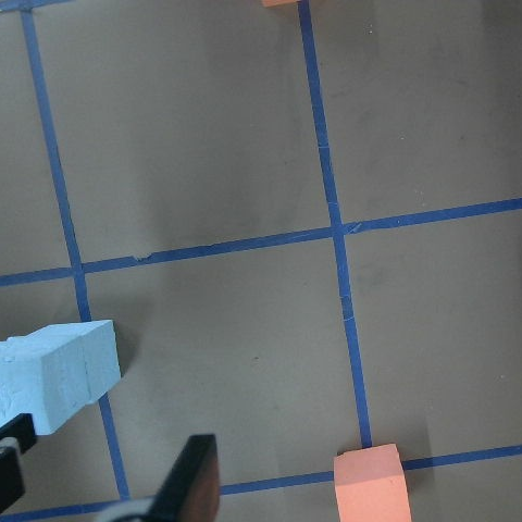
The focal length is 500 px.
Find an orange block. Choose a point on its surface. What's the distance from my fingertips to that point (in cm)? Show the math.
Where the fingertips would meet: pixel (368, 446), depth ≈ 16.0 cm
Orange block: pixel (368, 475), depth ≈ 44.2 cm
Ahead = object depth - fingertip depth = 44.2 - 16.0 = 28.2 cm
Right of the fingertips ≈ 1.8 cm
Down from the fingertips ≈ 13.2 cm
Straight-line distance = sqrt(ahead^2 + right^2 + down^2) = sqrt(28.2^2 + 1.8^2 + 13.2^2) = 31.2 cm
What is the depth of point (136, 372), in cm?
48.4
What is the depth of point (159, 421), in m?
0.490
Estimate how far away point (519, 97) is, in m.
0.449
